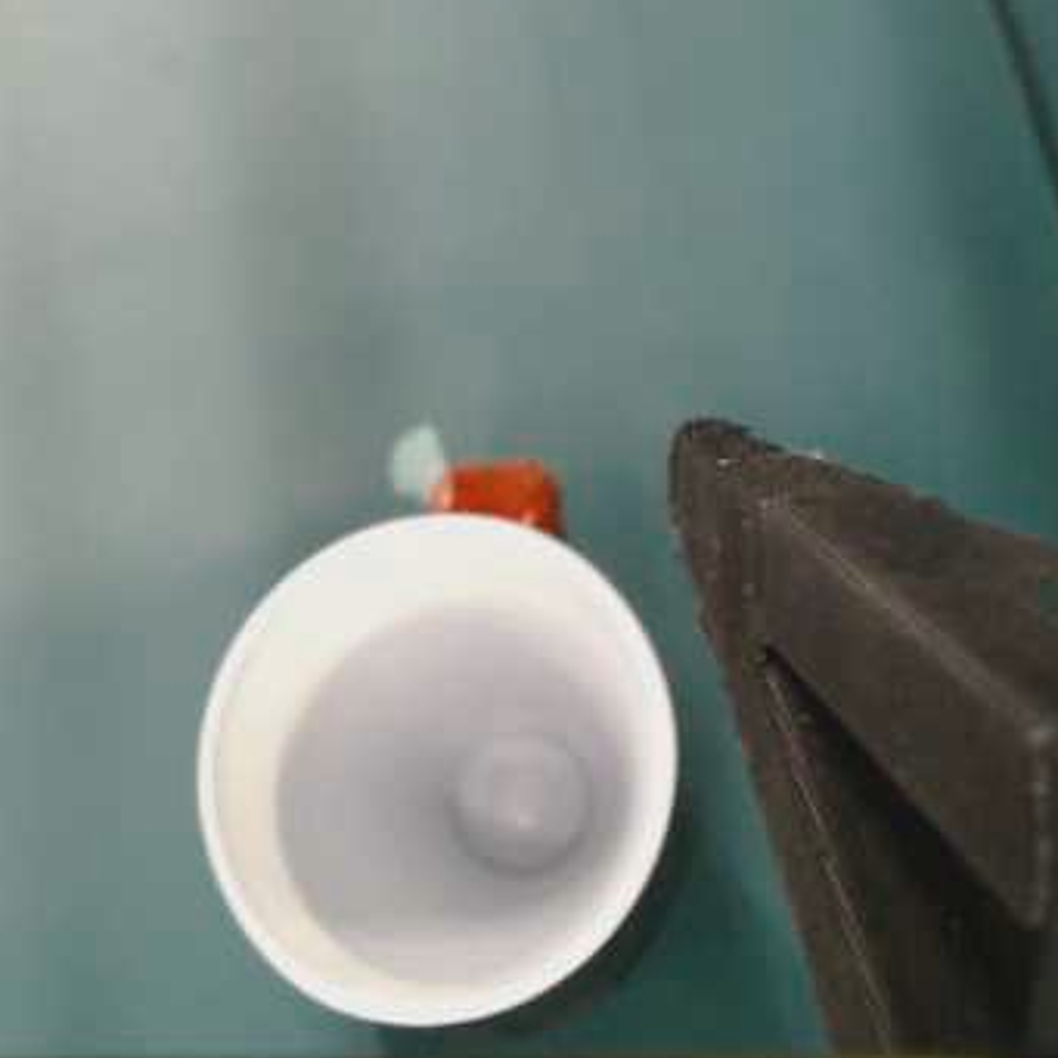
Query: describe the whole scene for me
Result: a round white cup, seen from above and looking empty, sits on a blurry teal-green surface. a small orange-red object and a pale bit poke out from behind its rim. a dark, pointed gripper part comes in from the right.
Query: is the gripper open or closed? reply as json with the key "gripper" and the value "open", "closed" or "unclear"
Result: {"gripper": "unclear"}
Query: Determine whether the cup at (x=439, y=767) is narrower than 50 mm.
Result: Nope
Query: How far from the camera would you say the cup at (x=439, y=767) is in millimetres?
Result: 387 mm
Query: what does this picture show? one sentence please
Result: it shows a white cup on a greenish surface with a small orange-red thing behind it and a dark gripper part beside it.
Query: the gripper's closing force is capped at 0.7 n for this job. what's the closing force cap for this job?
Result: the closing force is capped at 0.7 n.
